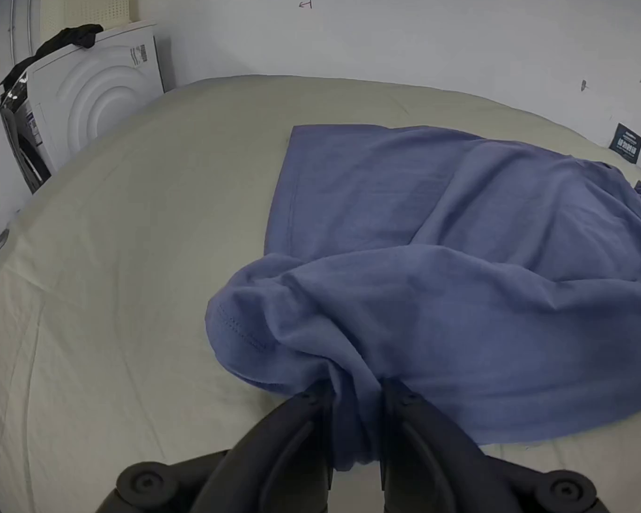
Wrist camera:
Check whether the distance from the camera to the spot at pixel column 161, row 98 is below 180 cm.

Yes.

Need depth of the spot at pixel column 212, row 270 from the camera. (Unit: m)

Looks like 0.182 m.

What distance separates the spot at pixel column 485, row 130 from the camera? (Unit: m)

Roughly 0.376 m from the viewpoint.

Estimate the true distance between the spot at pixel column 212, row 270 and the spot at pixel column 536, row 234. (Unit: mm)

Estimated: 274 mm.

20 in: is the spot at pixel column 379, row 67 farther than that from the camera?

Yes.

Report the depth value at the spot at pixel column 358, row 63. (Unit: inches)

29.2 in, roughly.

